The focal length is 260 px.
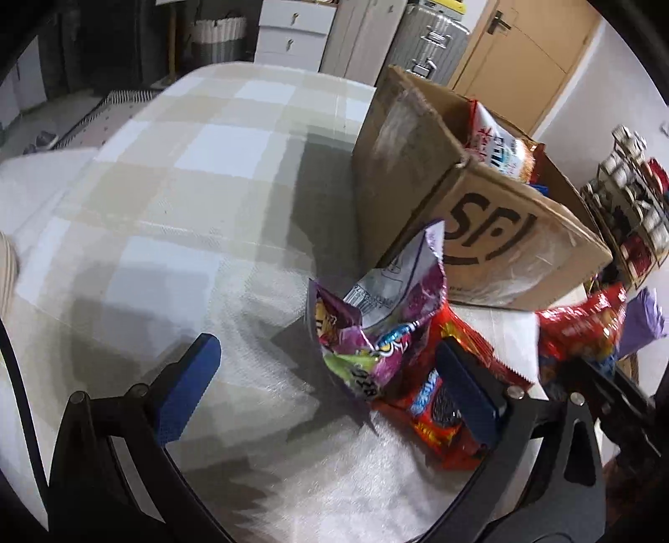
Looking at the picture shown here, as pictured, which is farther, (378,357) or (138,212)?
(138,212)

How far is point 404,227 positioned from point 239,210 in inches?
5.07

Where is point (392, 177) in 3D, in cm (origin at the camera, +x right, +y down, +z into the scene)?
(3.8, -5.1, 14.5)

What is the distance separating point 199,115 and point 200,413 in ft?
1.021

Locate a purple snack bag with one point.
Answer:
(372,330)

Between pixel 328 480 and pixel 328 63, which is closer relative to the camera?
pixel 328 480

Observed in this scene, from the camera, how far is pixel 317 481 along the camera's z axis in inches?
4.19

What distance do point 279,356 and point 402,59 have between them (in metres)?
1.511

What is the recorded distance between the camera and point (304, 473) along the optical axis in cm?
10.8

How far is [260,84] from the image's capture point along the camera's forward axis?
325 millimetres

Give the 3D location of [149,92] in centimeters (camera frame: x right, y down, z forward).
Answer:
(-128.4, -122.1, 119.1)

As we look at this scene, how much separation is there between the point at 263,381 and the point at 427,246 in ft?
0.371

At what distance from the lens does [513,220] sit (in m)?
0.103

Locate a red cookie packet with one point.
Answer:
(439, 409)

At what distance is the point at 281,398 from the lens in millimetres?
130

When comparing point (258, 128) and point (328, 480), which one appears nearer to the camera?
point (328, 480)

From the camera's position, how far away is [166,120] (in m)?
0.232

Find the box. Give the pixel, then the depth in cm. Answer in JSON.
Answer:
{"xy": [494, 234], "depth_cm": 11.3}

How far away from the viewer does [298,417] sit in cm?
12.6

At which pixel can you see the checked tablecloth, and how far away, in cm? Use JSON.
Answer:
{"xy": [188, 176], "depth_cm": 19.5}

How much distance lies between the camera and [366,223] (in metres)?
0.185
